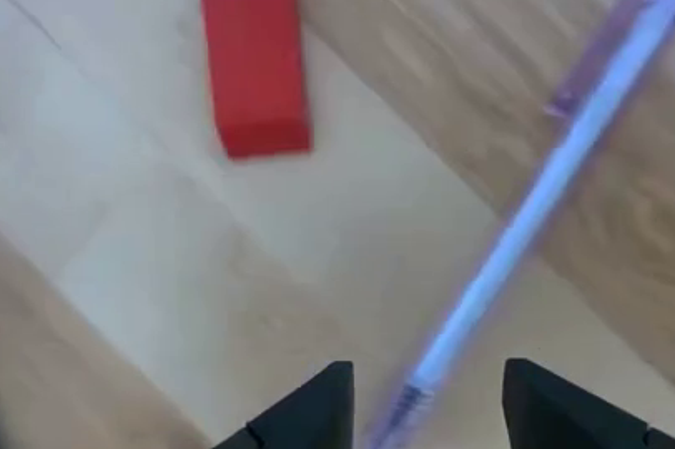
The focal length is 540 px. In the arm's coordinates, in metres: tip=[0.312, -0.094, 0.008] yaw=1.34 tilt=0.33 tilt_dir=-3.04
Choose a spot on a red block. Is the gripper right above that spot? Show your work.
Red block: at (256, 110)
Spot straight below the gripper: (435, 372)
Error right in the image ≈ -0.039 m
Error up in the image ≈ 0.059 m
Image right, in the arm's axes = (cos(yaw), sin(yaw)) = (cos(1.34), sin(1.34)) = (0.229, 0.973)
Image up, in the arm's axes = (-sin(yaw), cos(yaw)) = (-0.973, 0.229)
Move = error right × image right + error up × image up = -0.039 × (0.229, 0.973) + 0.059 × (-0.973, 0.229) = (-0.066, -0.024) m
Target = tip + move = (0.312, -0.094) + (-0.066, -0.024) = (0.246, -0.118) m
Distance to move = √((-0.066)² + (-0.024)²) = 0.070 m
Lined up (within 0.02 m)? 0.070 ≥ 0.02, so no
